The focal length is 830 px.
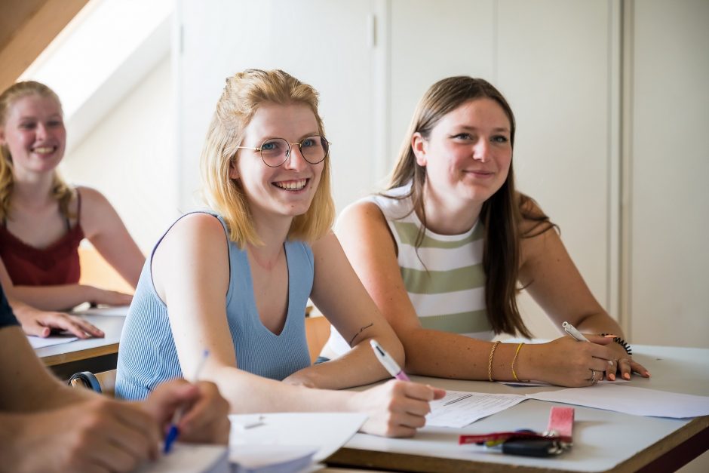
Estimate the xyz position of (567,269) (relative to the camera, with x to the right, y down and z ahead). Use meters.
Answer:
(0.60, 0.09, 2.36)

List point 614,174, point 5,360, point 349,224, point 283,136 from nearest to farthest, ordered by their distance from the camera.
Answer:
point 5,360, point 283,136, point 349,224, point 614,174

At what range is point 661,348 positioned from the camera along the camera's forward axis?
2133 mm

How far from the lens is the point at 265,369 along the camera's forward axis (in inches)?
67.8

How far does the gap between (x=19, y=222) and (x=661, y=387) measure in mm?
2167

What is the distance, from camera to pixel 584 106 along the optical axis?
3.53 metres

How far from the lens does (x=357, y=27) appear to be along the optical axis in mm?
3988

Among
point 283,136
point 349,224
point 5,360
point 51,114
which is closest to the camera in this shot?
point 5,360

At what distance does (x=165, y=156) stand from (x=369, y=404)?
162 inches

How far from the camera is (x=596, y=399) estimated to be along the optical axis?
1.54m

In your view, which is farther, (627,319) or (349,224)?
(627,319)

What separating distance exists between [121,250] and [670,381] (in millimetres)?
2046

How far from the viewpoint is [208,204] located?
1.77 metres

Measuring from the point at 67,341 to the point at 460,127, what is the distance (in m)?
1.17

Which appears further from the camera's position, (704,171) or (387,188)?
(704,171)

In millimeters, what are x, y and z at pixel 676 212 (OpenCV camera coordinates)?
(1329, -99, 3424)

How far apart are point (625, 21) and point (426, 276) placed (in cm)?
183

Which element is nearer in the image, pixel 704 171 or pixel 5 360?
pixel 5 360

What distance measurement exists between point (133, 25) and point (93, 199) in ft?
7.28

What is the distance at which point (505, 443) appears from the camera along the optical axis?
1177 mm

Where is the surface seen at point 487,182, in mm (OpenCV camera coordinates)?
(350, -143, 2182)

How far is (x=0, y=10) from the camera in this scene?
220cm

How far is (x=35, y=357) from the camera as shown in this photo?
112 cm
